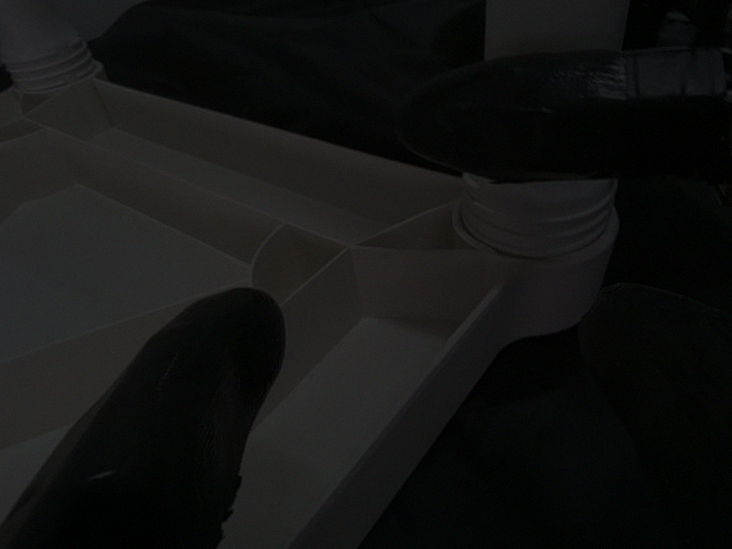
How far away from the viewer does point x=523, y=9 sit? approximately 5.4 in
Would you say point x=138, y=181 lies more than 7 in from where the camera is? yes
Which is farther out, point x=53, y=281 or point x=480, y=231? point x=53, y=281
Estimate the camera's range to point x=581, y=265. approximately 7.1 in
